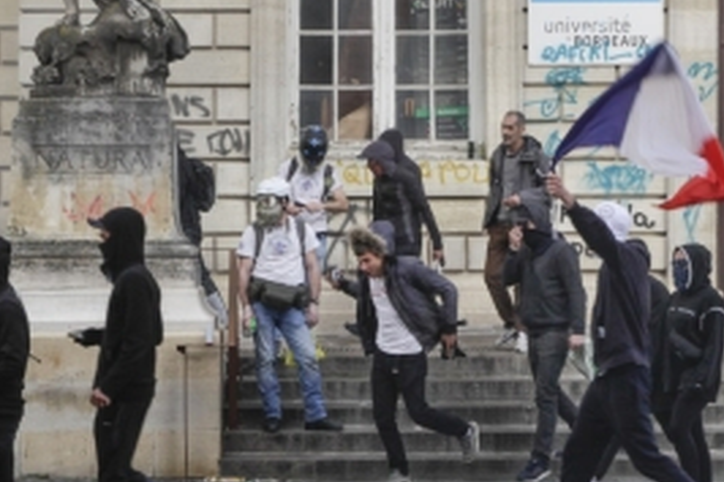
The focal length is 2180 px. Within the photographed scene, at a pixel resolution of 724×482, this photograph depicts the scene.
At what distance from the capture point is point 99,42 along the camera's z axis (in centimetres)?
1491

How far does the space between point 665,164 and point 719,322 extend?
3.25 ft

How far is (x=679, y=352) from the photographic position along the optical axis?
12489mm

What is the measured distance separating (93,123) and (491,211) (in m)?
3.62

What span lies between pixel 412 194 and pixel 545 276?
2.96 metres

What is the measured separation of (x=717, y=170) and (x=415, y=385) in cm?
272

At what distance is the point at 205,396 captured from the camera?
47.3 ft

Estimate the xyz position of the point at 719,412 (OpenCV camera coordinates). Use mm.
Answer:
(2550, 1222, 15491)

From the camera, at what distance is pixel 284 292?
14765 mm

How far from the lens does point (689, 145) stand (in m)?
12.2

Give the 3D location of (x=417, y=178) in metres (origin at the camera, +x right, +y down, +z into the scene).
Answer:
(0.43, -0.48, 16.69)

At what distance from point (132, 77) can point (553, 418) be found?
372cm

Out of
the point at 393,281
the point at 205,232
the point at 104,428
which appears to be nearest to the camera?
the point at 104,428

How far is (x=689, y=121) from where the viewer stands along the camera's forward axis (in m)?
12.2

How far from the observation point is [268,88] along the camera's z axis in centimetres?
1953

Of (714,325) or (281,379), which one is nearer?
(714,325)

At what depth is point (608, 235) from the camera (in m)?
11.0

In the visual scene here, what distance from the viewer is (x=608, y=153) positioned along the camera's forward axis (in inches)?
762

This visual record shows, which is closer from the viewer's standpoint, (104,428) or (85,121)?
(104,428)

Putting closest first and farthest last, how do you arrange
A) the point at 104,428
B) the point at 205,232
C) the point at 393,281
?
1. the point at 104,428
2. the point at 393,281
3. the point at 205,232

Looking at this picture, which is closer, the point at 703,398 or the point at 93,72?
the point at 703,398

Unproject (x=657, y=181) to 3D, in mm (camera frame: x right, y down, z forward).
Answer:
(2646, -535, 19436)

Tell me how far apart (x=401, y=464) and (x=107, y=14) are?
3742mm
